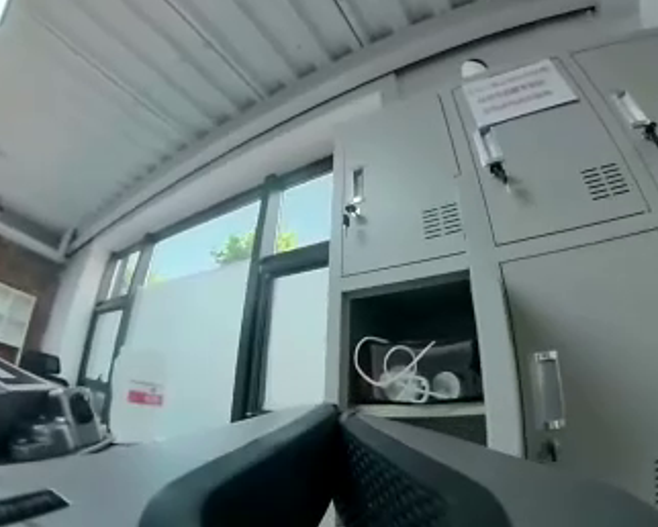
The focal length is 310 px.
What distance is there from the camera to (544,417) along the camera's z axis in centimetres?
33.8

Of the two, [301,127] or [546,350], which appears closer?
[546,350]

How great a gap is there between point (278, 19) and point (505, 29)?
1.172m

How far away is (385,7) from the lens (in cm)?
128.3

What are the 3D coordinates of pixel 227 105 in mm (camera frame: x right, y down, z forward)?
(-682, -1050, 1862)

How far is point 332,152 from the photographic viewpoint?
184.7cm

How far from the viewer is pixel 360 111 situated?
154.2 centimetres

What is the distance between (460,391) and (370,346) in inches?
6.73

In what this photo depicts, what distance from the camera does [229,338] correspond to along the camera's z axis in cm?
180.3

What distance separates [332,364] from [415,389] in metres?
0.157

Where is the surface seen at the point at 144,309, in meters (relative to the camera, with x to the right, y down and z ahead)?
(-1.628, 0.416, 2.499)

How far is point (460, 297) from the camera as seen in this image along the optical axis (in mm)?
552

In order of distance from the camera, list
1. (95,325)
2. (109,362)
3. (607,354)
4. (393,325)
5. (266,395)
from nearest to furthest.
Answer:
1. (607,354)
2. (393,325)
3. (266,395)
4. (109,362)
5. (95,325)

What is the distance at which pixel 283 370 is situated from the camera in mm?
1496

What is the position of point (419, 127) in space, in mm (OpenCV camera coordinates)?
(203, -304, 636)

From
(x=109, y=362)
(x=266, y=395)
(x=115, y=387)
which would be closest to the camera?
(x=115, y=387)

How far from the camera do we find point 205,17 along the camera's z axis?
1.319 meters

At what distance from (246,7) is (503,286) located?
176.0 centimetres

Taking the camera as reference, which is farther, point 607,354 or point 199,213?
point 199,213

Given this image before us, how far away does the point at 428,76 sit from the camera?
1327 millimetres

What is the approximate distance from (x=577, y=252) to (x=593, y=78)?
1.298 feet

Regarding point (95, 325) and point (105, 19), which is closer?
point (105, 19)

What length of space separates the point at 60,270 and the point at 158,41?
3.492m
